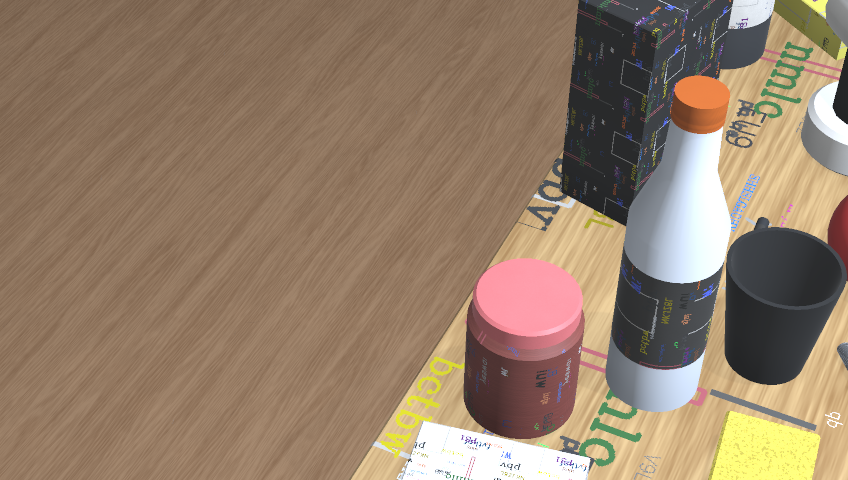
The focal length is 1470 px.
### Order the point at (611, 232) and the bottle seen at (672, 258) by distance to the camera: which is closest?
bottle seen at (672, 258)

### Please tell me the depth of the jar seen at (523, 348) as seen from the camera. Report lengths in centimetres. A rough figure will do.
85

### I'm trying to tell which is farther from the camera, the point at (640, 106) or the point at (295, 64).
point at (295, 64)

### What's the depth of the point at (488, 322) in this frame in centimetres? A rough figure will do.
85

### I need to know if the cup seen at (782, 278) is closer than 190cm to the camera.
Yes.

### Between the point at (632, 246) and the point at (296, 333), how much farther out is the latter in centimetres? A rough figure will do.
121

